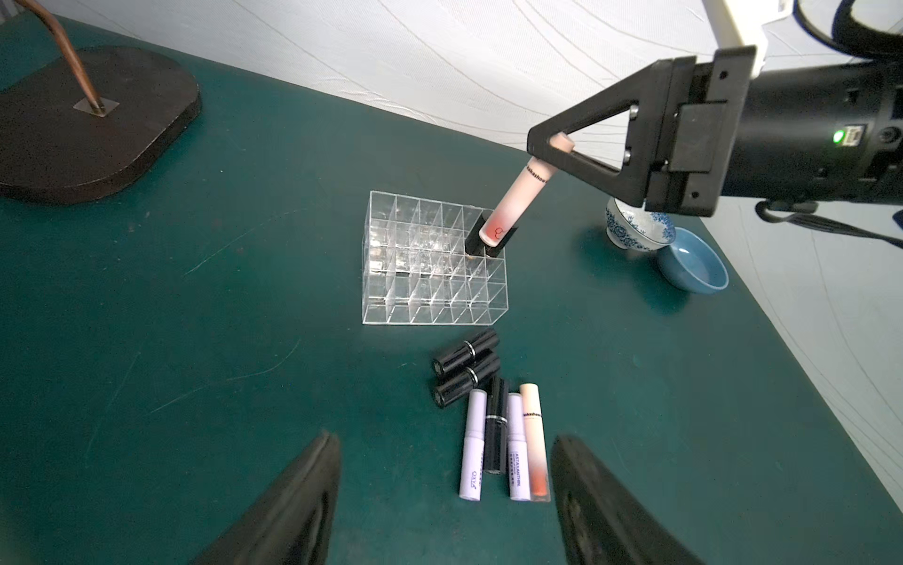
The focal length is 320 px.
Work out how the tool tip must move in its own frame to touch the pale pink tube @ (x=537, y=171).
Head 59 mm right, 51 mm up and 148 mm forward.
